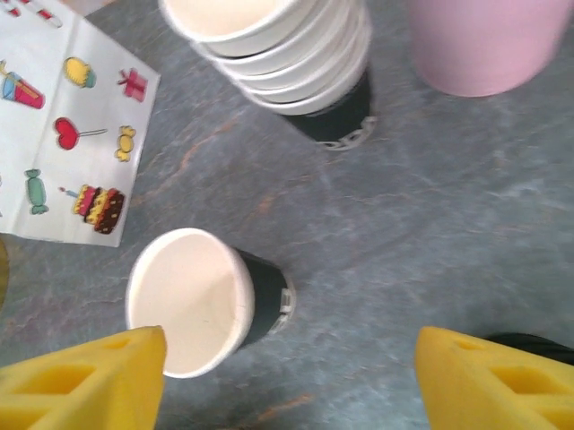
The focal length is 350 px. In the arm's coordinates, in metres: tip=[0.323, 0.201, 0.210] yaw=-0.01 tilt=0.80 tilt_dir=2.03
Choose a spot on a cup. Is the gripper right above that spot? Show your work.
Cup: at (202, 300)
Spot straight below the gripper: (398, 313)
Error right in the picture ≈ -0.118 m
Error up in the picture ≈ 0.011 m
Picture right, in the arm's axes = (cos(yaw), sin(yaw)) = (cos(-0.01), sin(-0.01)) = (1.000, -0.010)
Picture up, in the arm's axes = (-sin(yaw), cos(yaw)) = (0.010, 1.000)
Move = error right × picture right + error up × picture up = -0.118 × (1.000, -0.010) + 0.011 × (0.010, 1.000) = (-0.118, 0.012) m
Target = tip + move = (0.323, 0.201) + (-0.118, 0.012) = (0.205, 0.213) m
Distance to move = √((-0.118)² + 0.012²) = 0.119 m
Lined up (within 0.02 m)? 0.119 ≥ 0.02, so no
